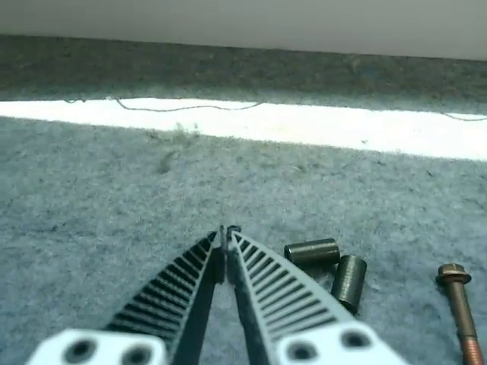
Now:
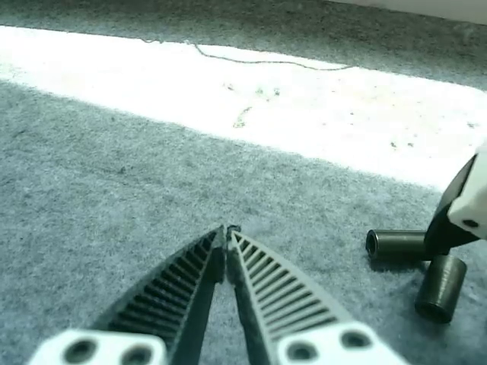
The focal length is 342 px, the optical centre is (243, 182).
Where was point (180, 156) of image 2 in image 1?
[110, 206]
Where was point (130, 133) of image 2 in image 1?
[59, 191]
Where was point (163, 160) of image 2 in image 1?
[94, 212]
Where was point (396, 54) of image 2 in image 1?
[298, 88]
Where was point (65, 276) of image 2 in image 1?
[5, 338]
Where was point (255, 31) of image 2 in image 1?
[173, 81]
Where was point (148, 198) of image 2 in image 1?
[82, 250]
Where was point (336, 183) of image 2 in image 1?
[255, 209]
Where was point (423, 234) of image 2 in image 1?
[327, 241]
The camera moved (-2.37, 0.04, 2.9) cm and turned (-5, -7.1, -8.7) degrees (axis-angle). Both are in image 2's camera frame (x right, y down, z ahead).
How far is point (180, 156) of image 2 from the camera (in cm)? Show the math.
Same point in image 1: (110, 206)
Lens distortion: small
With the camera's turn undone = (110, 206) rotated by (5, 7.1, 8.7) degrees = (157, 159)
Shift in x = 157 - 180 = -23 px
Pixels from centre = 157 - 243 = -86 px
Depth = (focal length * move right - pixels from centre * move ahead) / shift = (342 * (-2.37) - (-86) * 2.9) / (-23) = (-810.54 - (-249.4)) / (-23) = -561.14 / (-23) = 24.4 cm
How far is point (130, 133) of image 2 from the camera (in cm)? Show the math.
Same point in image 1: (59, 191)
Lens distortion: small
With the camera's turn undone = (59, 191) rotated by (5, 7.1, 8.7) degrees = (113, 138)
Shift in x = 113 - 130 = -17 px
Pixels from centre = 113 - 243 = -130 px
Depth = (focal length * move right - pixels from centre * move ahead) / shift = (342 * (-2.37) - (-130) * 2.9) / (-17) = (-810.54 - (-377)) / (-17) = -433.54 / (-17) = 25.5 cm
